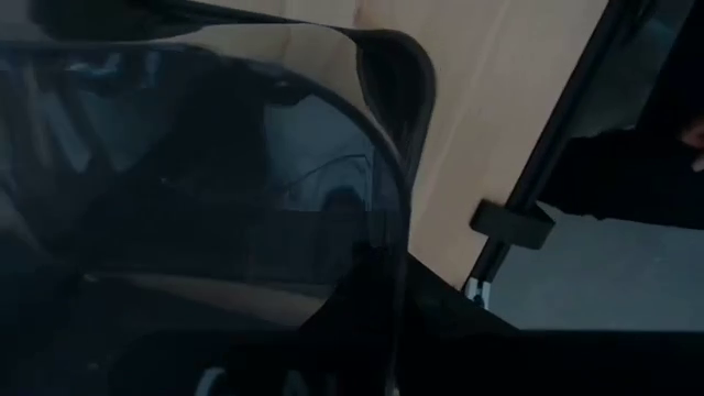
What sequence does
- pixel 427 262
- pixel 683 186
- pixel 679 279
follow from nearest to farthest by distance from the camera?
1. pixel 427 262
2. pixel 683 186
3. pixel 679 279

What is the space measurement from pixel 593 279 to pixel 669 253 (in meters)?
0.200

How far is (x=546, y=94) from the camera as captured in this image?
24.4cm

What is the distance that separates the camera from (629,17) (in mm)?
224

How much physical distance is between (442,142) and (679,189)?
392 millimetres

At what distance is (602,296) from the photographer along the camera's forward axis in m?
0.977

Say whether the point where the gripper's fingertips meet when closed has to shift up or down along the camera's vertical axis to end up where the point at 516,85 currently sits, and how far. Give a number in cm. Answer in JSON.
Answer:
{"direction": "up", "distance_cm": 9.9}

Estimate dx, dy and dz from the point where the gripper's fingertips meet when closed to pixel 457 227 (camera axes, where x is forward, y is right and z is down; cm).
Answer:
(17.5, 7.2, 0.1)

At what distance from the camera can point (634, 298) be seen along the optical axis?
3.202ft

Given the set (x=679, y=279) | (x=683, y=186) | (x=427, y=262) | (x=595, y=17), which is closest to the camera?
(x=595, y=17)

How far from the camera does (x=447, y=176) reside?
27.0 cm

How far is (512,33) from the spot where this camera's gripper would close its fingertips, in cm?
20.0

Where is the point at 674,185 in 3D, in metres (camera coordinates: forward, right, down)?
(0.445, 0.404, -0.021)

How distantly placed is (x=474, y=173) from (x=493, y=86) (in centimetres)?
6.3

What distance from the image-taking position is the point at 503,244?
0.284 metres

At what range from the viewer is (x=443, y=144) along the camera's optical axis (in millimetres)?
261

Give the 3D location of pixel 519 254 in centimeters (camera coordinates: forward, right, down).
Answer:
(29.1, 13.5, 4.3)

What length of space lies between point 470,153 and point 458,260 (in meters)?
0.091

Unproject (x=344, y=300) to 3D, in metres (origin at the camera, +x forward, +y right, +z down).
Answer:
(0.068, -0.002, 0.019)

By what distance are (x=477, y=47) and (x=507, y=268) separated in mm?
175

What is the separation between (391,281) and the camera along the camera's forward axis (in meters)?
0.081

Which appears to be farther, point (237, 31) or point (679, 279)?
point (679, 279)

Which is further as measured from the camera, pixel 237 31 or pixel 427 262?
pixel 427 262

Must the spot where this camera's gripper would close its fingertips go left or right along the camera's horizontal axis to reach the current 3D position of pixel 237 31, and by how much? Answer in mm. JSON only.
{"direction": "left", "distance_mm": 86}

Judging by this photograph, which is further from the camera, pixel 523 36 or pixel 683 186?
pixel 683 186

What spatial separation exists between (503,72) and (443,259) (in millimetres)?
149

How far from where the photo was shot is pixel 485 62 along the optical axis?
0.781 feet
